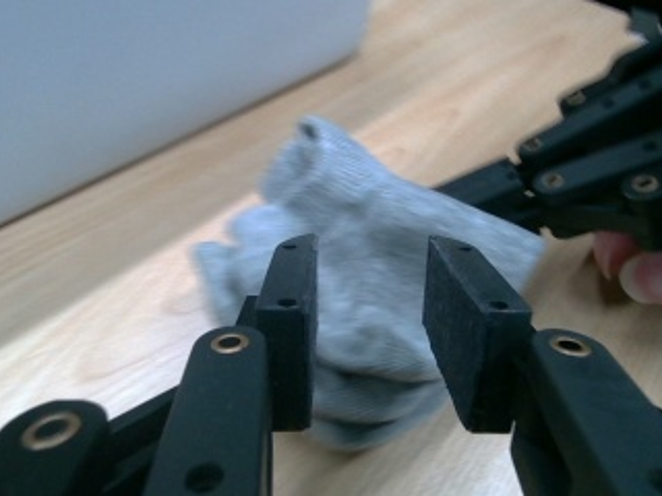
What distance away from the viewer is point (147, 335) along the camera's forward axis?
13.6 centimetres

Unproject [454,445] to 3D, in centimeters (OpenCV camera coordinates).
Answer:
(3.4, 5.5, 12.5)

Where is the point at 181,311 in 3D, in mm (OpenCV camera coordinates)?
(-48, 20, 143)

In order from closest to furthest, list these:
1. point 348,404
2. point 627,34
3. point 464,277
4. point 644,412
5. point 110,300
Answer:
point 644,412, point 464,277, point 348,404, point 110,300, point 627,34

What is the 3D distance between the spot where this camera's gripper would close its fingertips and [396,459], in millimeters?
51

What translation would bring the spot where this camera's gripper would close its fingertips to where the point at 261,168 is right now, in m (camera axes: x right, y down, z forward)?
(-0.038, -0.041, 0.075)

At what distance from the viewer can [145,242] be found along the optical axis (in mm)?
158

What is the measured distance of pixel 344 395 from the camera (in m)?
0.100

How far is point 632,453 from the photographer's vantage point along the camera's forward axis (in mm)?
48

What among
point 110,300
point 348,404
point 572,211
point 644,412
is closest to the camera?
point 644,412

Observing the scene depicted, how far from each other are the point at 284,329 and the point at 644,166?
98 millimetres

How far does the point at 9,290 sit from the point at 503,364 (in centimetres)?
14.7

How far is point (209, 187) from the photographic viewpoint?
0.179m

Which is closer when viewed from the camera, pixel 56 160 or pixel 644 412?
pixel 644 412

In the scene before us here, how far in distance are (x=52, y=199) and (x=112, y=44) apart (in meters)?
0.062

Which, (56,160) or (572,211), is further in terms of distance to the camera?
(56,160)

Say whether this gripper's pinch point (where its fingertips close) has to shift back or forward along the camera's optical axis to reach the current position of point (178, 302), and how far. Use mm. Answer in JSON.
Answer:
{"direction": "forward", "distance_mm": 31}

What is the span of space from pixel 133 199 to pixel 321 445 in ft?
0.373

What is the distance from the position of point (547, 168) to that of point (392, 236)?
6.3 centimetres

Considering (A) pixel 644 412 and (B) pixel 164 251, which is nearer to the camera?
(A) pixel 644 412

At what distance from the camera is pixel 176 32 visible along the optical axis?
0.157 metres

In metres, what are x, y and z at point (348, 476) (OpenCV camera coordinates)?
(0.005, 0.060, 0.117)

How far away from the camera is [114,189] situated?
0.173 m

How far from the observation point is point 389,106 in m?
0.229

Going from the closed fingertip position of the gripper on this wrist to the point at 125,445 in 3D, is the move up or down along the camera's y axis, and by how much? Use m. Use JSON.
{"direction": "down", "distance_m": 0.019}

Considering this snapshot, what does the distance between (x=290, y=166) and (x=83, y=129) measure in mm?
86

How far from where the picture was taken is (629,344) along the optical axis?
0.153 m
